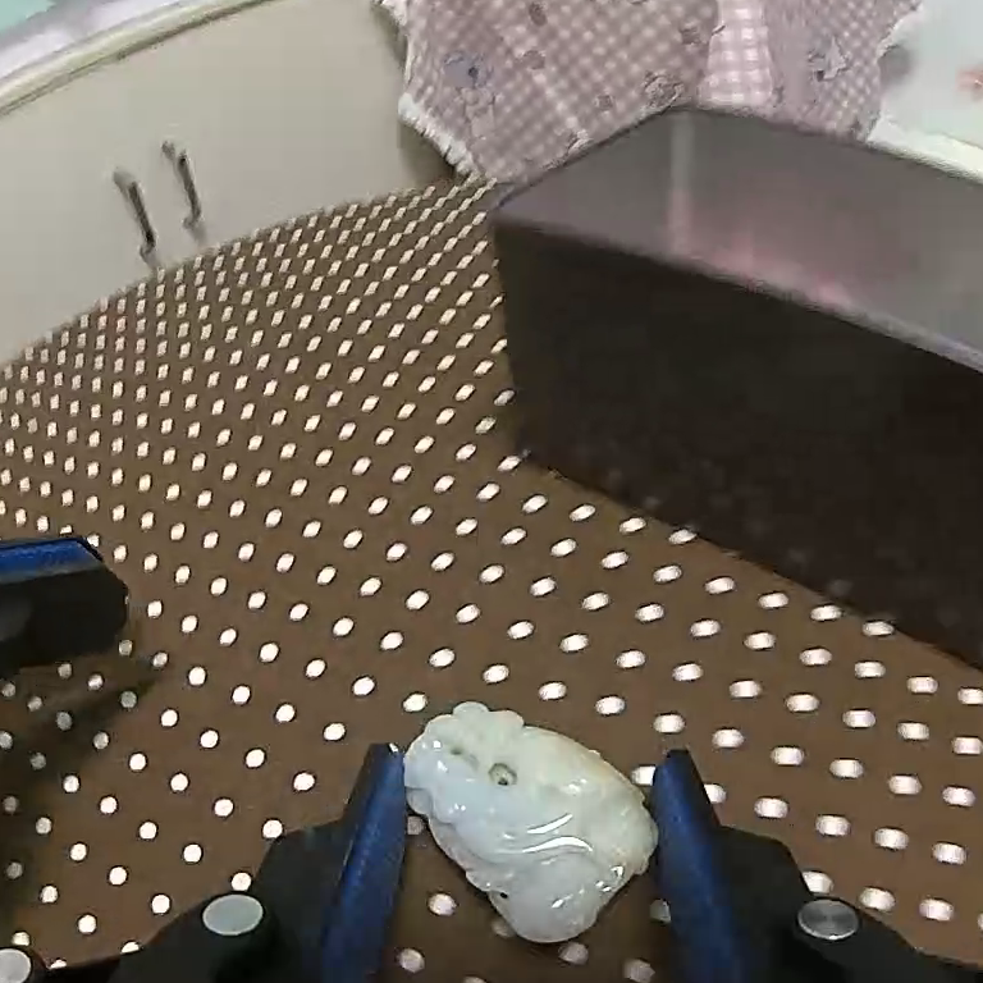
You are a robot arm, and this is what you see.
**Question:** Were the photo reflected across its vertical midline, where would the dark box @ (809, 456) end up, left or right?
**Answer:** left

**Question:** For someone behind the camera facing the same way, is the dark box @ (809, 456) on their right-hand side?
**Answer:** yes

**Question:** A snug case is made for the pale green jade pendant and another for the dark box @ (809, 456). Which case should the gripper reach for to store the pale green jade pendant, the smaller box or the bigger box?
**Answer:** the smaller box

